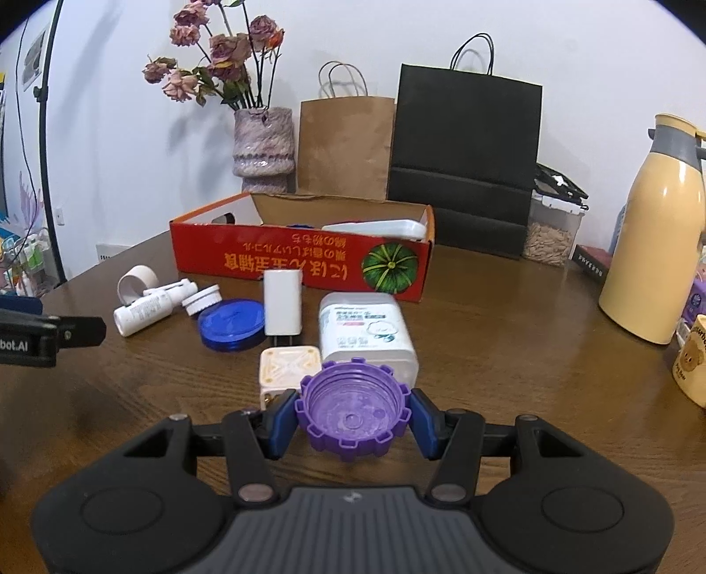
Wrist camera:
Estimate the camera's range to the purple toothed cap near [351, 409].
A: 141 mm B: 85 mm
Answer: A
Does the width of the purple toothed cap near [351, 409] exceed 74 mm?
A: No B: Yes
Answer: A
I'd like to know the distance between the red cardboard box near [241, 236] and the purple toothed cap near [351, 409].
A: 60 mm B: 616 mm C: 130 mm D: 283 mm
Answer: D
